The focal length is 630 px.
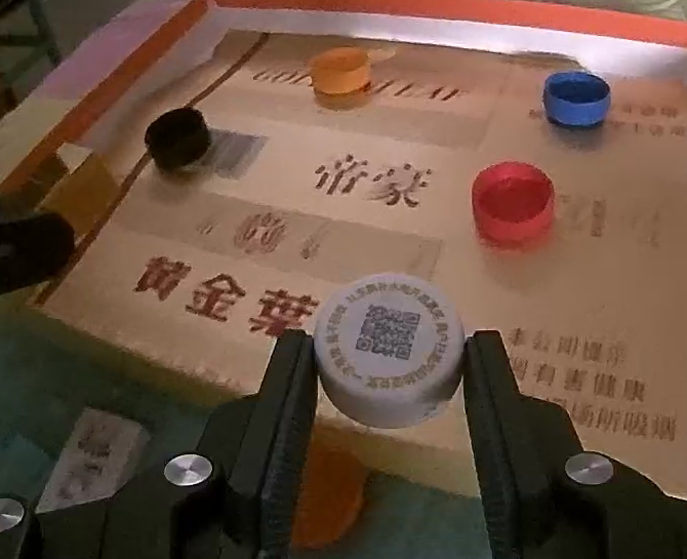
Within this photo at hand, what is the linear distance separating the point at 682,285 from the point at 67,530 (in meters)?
0.20

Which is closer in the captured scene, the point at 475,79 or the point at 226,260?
the point at 226,260

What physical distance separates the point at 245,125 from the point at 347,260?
0.10 metres

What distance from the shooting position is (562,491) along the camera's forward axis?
0.08 meters

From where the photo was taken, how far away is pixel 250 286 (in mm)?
235

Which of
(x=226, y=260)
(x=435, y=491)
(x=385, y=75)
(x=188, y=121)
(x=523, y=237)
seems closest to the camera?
(x=435, y=491)

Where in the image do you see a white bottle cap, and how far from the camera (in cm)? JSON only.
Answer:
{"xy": [389, 350], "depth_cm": 12.0}

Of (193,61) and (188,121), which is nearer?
(188,121)

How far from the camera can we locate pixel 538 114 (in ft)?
0.88

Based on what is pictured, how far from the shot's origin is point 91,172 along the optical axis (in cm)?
17.5

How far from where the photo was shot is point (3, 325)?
9.53 inches

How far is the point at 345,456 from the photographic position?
176 mm

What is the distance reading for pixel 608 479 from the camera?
7.7 cm

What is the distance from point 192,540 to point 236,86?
0.930 ft

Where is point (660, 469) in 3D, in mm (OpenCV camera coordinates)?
(91, 59, 165)

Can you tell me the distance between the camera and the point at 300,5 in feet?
1.09

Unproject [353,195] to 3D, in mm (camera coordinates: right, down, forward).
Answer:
(4, -34, 253)

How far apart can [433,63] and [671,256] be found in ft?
0.53
